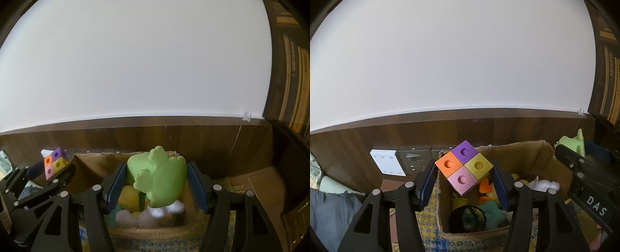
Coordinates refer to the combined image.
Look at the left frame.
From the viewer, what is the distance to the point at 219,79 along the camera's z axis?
0.722ft

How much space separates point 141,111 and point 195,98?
0.12 m

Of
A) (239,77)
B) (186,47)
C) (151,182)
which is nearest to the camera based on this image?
(151,182)

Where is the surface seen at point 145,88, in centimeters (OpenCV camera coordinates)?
(-2.3, -9.1, 23.3)

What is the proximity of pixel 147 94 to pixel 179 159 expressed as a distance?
0.17 meters

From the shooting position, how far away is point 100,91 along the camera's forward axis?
231 millimetres

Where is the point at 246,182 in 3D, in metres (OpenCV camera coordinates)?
(0.319, 0.176, 0.307)

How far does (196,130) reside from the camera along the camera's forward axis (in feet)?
0.77

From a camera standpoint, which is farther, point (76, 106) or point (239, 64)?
point (76, 106)

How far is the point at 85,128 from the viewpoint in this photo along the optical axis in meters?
0.23

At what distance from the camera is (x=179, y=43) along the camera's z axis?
183 millimetres

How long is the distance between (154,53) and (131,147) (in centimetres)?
20.0

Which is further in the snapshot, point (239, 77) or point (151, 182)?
point (239, 77)

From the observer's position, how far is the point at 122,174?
0.318 ft

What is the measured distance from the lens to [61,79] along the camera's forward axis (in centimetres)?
20.2

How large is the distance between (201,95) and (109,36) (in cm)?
23.5

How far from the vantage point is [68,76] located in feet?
0.66
